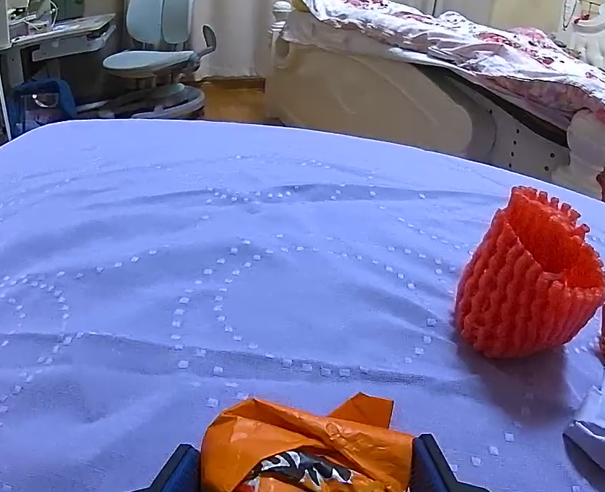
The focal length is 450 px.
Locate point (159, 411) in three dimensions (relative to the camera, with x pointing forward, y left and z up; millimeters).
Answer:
(146, 52, -58)

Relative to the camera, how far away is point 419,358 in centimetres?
17.9

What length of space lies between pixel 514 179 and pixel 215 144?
0.853 feet

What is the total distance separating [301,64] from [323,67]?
0.788ft

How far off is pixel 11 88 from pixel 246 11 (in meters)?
1.492

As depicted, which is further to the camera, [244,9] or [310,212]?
[244,9]

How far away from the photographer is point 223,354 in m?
0.172

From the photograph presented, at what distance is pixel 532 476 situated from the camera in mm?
132

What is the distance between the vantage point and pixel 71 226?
0.807ft

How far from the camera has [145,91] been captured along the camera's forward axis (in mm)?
2317

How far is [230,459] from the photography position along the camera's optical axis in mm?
94

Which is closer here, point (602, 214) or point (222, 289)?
point (222, 289)

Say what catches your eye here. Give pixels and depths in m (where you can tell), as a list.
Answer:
- orange foam net [529, 291]
- crumpled orange wrapper [307, 482]: 0.088 m

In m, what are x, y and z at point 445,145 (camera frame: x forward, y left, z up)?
(0.947, -0.315, 0.234)

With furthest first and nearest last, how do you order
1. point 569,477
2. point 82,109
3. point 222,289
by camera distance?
point 82,109 > point 222,289 > point 569,477

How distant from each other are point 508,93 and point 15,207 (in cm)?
75.7

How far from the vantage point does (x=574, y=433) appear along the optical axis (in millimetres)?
143

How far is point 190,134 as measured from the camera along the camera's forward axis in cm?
38.3
